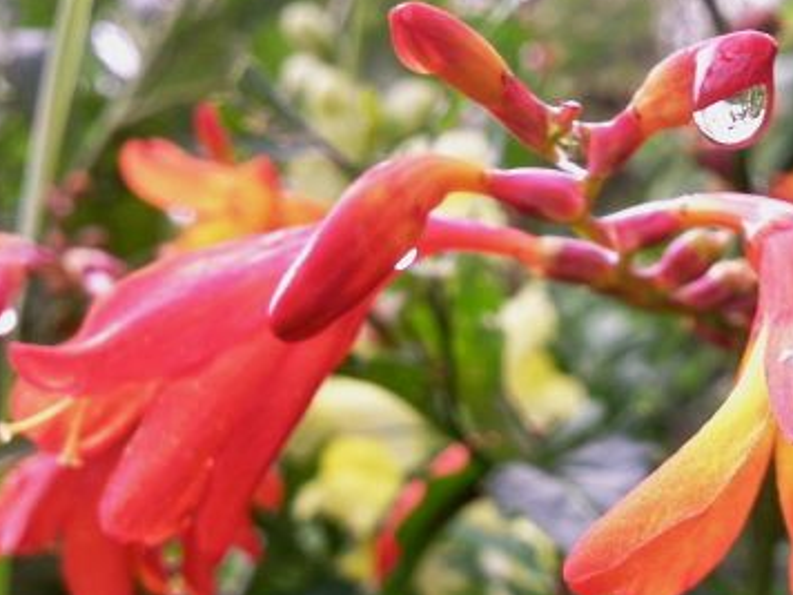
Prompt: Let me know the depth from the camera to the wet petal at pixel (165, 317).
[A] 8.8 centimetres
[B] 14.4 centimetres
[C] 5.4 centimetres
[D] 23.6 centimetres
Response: [B] 14.4 centimetres

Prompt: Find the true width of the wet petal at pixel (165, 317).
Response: 0.8 centimetres

